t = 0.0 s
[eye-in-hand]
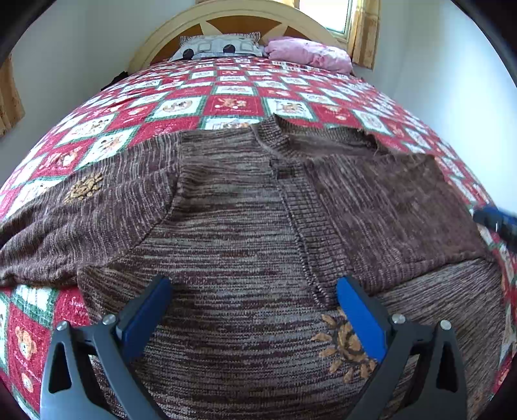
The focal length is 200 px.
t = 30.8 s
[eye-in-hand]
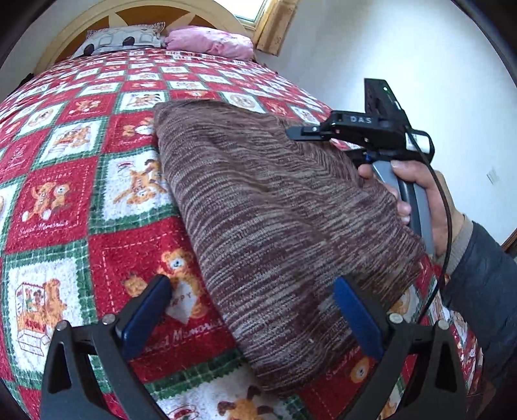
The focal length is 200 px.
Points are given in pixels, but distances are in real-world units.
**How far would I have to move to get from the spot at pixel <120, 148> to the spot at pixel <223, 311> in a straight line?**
0.157 m

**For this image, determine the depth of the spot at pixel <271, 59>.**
1.299 m

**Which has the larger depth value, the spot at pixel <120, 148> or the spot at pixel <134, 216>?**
The spot at pixel <120, 148>

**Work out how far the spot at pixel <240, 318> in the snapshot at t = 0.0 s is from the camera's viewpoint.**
0.097 m

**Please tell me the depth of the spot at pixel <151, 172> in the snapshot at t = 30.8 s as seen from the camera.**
0.137 m

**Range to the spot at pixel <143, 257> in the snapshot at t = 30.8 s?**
0.099 m

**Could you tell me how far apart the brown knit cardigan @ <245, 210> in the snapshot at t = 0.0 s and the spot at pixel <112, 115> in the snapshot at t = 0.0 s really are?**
0.361 m

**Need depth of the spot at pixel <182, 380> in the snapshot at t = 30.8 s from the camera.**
0.068 m

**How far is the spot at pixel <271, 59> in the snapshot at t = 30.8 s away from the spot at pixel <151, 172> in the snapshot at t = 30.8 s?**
1.780 m

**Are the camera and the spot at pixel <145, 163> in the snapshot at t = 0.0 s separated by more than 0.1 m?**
Yes

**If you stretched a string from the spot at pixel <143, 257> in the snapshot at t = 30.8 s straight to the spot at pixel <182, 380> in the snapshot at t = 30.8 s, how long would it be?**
0.071 m

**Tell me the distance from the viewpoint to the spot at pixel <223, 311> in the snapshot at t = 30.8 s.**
0.088 m

